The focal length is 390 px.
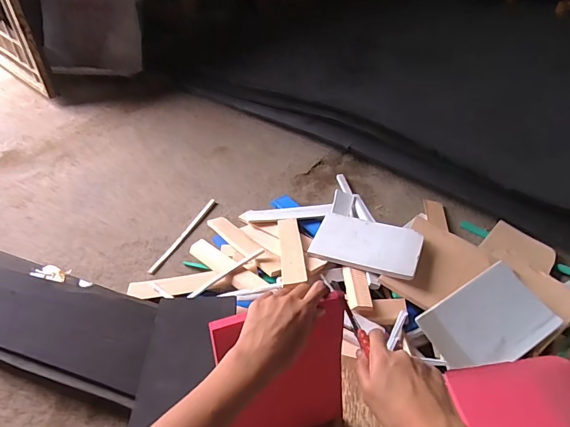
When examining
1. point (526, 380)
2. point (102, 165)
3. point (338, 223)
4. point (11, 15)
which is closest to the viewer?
point (526, 380)

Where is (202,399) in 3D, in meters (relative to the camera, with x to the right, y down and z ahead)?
(-0.069, 0.157, 0.329)

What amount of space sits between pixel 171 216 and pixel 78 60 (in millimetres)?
1192

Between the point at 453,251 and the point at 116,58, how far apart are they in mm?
1650

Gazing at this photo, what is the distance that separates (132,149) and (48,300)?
2.143 ft

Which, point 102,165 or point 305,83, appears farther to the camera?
point 305,83

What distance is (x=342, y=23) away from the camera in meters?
1.723

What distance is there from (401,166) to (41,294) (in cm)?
98.2

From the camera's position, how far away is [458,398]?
0.655 m

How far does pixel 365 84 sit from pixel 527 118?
589 mm

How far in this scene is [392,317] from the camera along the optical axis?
75.0cm

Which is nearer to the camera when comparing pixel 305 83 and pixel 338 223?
pixel 338 223

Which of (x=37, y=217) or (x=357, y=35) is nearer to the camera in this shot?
(x=37, y=217)

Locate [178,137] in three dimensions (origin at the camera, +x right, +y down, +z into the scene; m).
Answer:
(-0.378, -0.268, 1.389)

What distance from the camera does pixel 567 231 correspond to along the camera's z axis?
98.9cm

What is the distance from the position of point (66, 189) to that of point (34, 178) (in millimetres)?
137

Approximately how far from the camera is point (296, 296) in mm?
430

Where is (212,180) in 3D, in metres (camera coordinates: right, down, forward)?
(-0.221, -0.102, 1.196)

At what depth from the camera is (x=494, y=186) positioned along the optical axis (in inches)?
40.75

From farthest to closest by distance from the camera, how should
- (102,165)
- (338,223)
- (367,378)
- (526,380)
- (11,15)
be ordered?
1. (11,15)
2. (102,165)
3. (338,223)
4. (526,380)
5. (367,378)

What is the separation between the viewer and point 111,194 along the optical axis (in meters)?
1.119

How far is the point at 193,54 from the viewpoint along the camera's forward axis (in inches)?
75.58

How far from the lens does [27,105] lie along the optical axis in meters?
1.573
